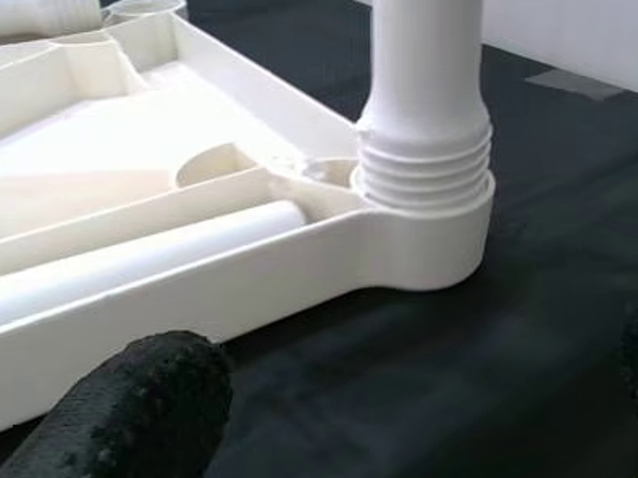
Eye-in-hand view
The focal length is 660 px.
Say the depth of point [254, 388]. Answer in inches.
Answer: 8.4
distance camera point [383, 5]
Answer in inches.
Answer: 8.4
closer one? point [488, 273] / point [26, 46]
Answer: point [488, 273]
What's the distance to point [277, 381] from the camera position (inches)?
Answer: 8.5
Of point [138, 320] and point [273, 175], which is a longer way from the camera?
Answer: point [273, 175]
